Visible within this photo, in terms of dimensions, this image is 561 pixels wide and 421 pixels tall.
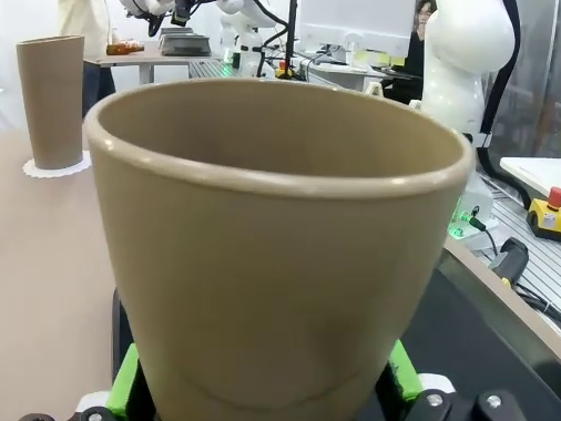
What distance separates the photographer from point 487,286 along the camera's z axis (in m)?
0.278

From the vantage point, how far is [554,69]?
7.681 feet

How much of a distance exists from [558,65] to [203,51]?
246.5 centimetres

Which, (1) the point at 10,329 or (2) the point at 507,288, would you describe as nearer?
(1) the point at 10,329

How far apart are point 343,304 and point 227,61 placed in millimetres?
2490

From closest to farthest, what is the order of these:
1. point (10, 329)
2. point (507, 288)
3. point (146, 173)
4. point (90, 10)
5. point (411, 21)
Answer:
point (146, 173) → point (10, 329) → point (507, 288) → point (90, 10) → point (411, 21)

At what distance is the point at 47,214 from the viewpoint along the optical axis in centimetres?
34.1

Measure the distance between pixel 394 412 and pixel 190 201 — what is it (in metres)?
0.092

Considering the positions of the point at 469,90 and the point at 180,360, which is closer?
the point at 180,360

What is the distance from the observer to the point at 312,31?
2.123m

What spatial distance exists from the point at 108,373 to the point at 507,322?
0.875 feet

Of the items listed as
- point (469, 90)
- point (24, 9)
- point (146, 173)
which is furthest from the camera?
point (24, 9)

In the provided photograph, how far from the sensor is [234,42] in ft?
8.066

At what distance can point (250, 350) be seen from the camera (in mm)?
64

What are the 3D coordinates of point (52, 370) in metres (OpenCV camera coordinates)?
(-0.129, 0.091, 0.190)

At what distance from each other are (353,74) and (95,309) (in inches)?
82.75

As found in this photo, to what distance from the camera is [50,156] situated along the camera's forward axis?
42.3 cm

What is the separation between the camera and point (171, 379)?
0.250ft

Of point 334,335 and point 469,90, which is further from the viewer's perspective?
point 469,90

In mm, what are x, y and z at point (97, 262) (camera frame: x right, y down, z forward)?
(-142, 40, 287)

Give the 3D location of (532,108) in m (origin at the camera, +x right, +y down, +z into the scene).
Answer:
(1.971, -0.797, 2.634)

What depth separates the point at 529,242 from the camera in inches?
27.22

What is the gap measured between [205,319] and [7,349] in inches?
8.47
